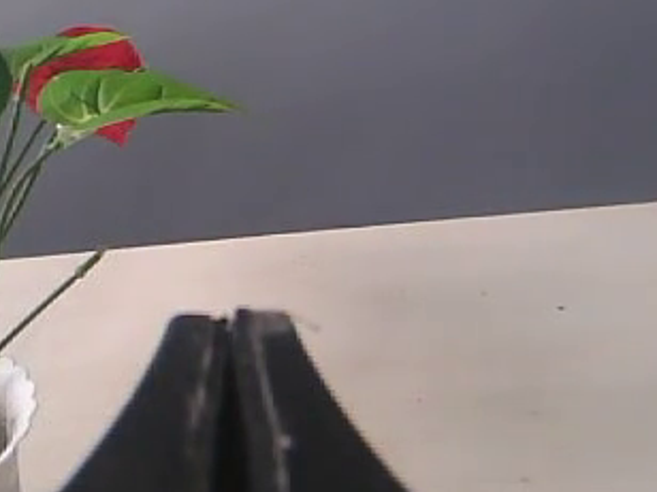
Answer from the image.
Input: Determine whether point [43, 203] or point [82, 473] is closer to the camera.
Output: point [82, 473]
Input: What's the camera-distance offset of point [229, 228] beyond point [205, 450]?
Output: 97.1 centimeters
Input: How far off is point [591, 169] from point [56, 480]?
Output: 66.6 centimeters
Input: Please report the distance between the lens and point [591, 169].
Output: 102.7 centimeters
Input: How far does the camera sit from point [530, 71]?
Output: 98.0 centimeters
